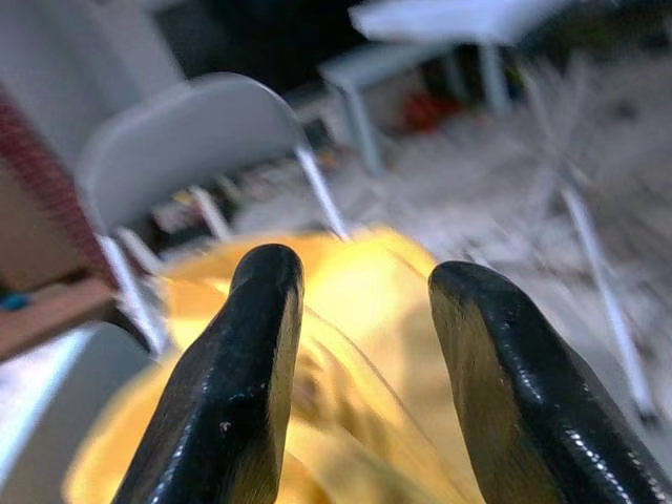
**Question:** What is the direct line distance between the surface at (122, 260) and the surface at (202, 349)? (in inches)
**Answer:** 33 inches

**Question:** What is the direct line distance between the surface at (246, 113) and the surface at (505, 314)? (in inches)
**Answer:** 33 inches

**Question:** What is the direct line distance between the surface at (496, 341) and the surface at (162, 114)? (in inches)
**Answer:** 35 inches

